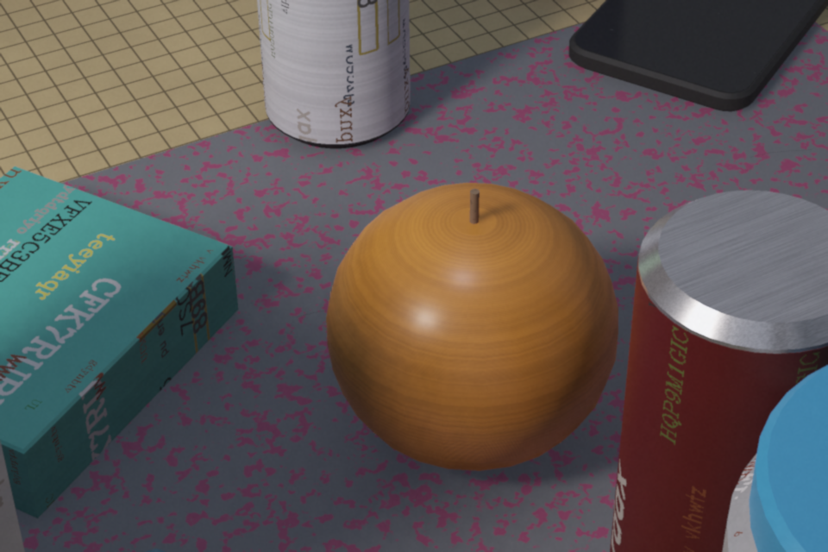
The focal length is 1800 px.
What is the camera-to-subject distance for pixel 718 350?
14.82 inches

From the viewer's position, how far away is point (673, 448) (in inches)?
15.80

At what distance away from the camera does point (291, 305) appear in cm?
57.9

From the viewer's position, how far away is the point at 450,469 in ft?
1.719

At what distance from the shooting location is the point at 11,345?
1.721 feet

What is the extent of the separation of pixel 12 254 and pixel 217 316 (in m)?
0.066

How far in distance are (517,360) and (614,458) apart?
0.068m

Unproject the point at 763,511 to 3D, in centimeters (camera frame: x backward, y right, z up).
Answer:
(-33.5, 6.5, -4.4)

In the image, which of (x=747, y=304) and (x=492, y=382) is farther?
(x=492, y=382)

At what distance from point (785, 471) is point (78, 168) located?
0.361 m

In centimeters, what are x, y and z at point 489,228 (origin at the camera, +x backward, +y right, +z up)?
(-48.7, 2.0, 1.3)

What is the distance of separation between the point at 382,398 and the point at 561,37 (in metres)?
0.255

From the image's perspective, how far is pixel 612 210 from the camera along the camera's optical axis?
616mm

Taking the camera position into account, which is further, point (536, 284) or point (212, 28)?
point (212, 28)

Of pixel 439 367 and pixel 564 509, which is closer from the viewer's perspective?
pixel 439 367

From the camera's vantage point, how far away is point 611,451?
1.735 ft

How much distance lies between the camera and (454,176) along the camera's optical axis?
63.1 cm
